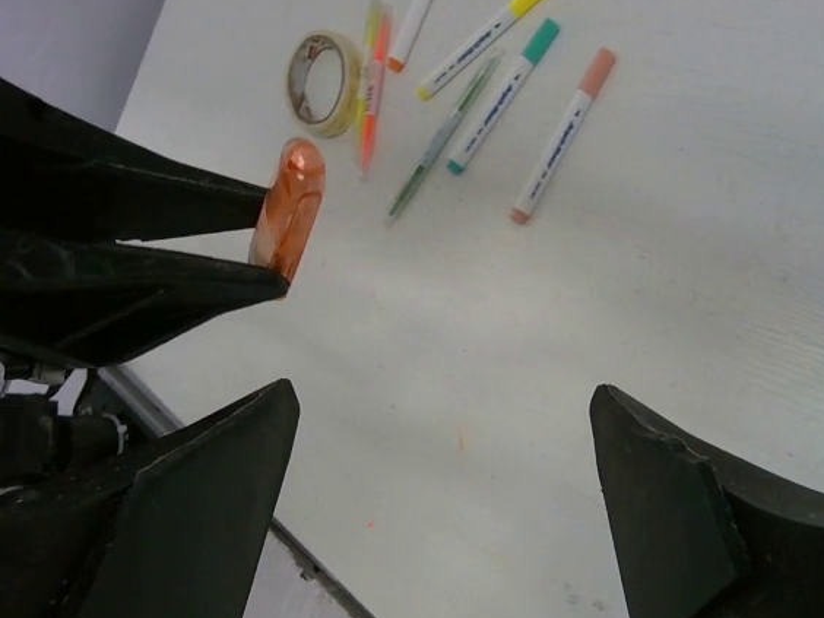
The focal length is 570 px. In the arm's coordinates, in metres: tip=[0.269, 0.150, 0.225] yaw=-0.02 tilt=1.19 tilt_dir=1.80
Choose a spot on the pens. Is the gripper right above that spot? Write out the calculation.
Pens: pixel (497, 103)
Going straight down, the gripper lands at: (650, 431)
Offset right in the picture: about -0.087 m
Offset up in the picture: about 0.230 m
Picture right, in the arm's axes = (cos(yaw), sin(yaw)) = (cos(-0.02), sin(-0.02)) = (1.000, -0.020)
Picture up, in the arm's axes = (-sin(yaw), cos(yaw)) = (0.020, 1.000)
Move = offset right * picture right + offset up * picture up = -0.087 * (1.000, -0.020) + 0.230 * (0.020, 1.000) = (-0.082, 0.232) m
Target = tip + move = (0.269, 0.150) + (-0.082, 0.232) = (0.187, 0.382) m
Length of the move = sqrt((-0.082)^2 + 0.232^2) = 0.246 m
Lined up (within 0.02 m)? 0.246 >= 0.02, so no
